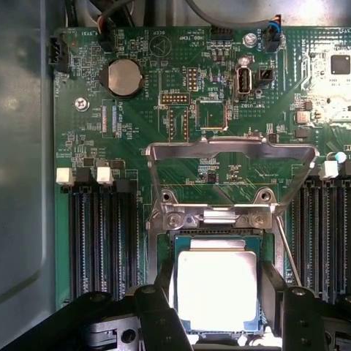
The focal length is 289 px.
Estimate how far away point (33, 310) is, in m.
0.145
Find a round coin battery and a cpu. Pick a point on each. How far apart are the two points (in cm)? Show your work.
Round coin battery: at (124, 77), depth: about 15.8 cm
Cpu: at (217, 289), depth: about 15.3 cm
Gap across the image: about 12.6 cm
Depth gap = 15.8 - 15.3 = 0.5 cm
Total distance = sqrt(gap across the image^2 + depth gap^2) = sqrt(12.6^2 + 0.5^2) = 12.6 cm
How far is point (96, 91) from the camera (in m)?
0.162
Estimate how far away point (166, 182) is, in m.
0.163
